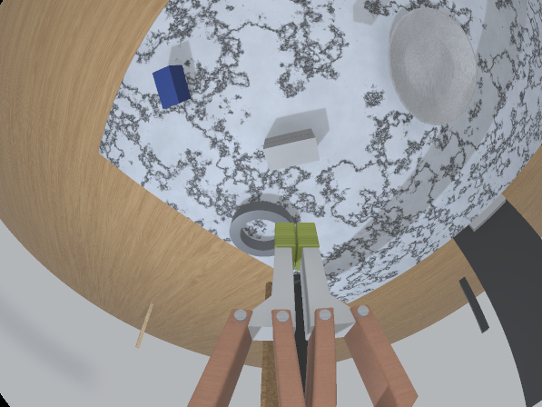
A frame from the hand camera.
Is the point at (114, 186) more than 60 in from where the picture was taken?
nope
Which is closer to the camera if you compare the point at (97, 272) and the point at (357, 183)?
The point at (357, 183) is nearer.
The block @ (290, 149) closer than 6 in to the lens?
nope
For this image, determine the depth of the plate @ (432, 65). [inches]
The plate @ (432, 65) sits about 7.4 in away.
